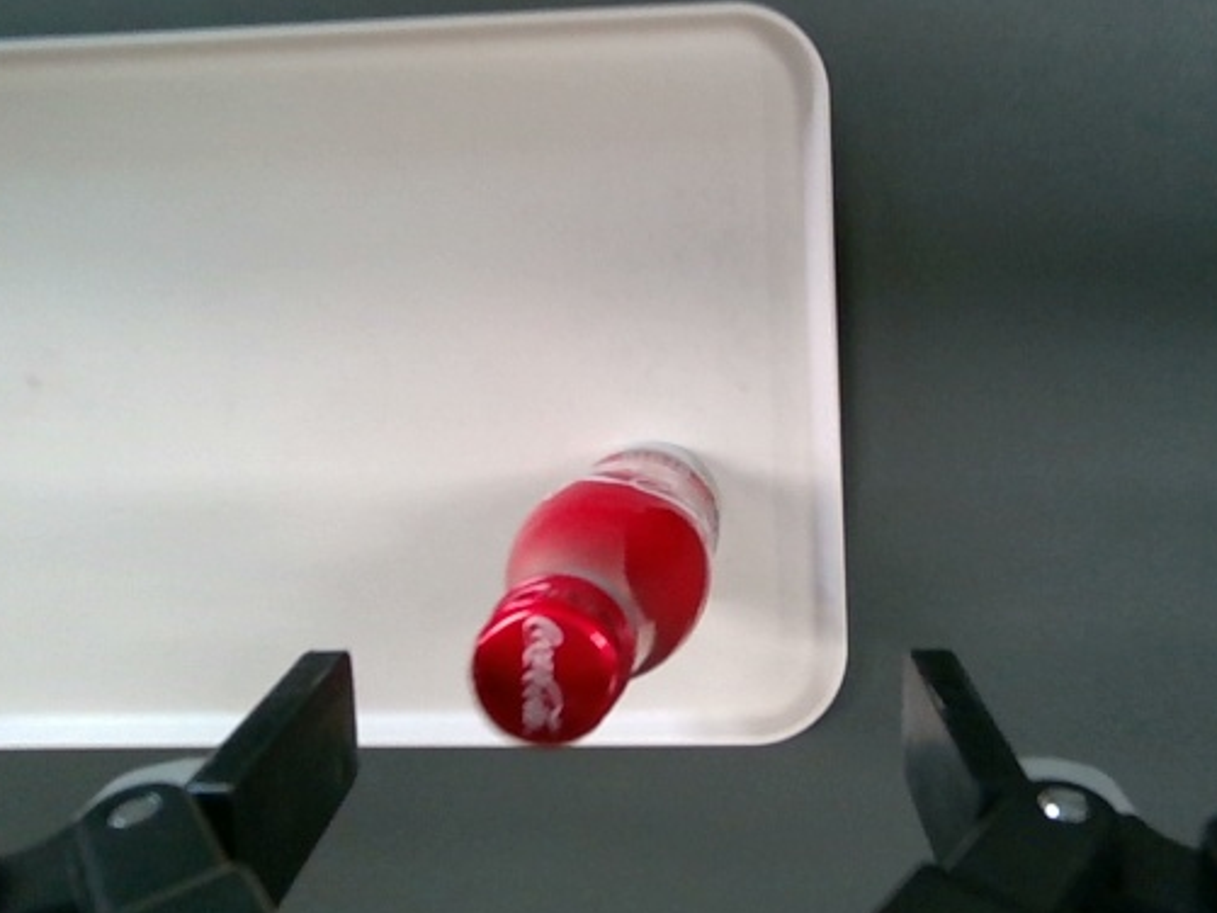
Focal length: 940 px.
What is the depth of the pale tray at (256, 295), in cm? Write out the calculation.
True span: about 27.3 cm
Edge pixels: (363, 23), (369, 744)
Span in pixels = sqrt((369 - 363)^2 + (744 - 23)^2) = 721 px
Distance from the camera = focal length * true span / span in pixels = 940 * 27.3 / 721 = 35.6 cm
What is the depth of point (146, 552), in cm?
35.5
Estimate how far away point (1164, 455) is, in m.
0.343
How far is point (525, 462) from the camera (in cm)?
35.1
